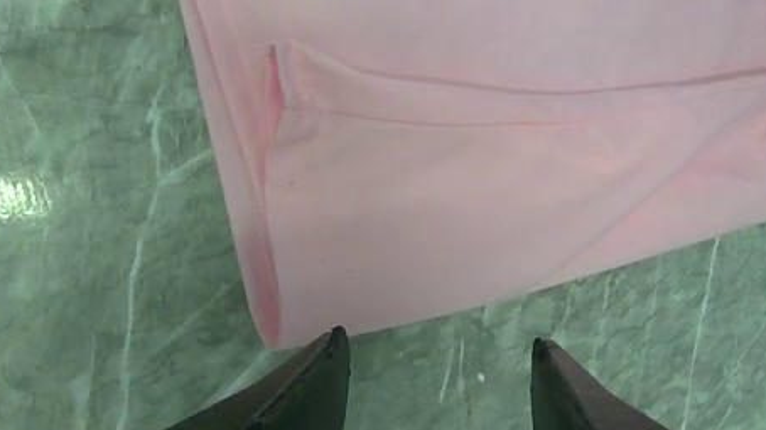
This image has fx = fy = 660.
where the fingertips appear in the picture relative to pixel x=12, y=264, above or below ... Below.
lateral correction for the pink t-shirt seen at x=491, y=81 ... Right.
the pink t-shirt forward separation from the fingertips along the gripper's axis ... 17cm.
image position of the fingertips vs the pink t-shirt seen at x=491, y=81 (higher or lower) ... Lower.
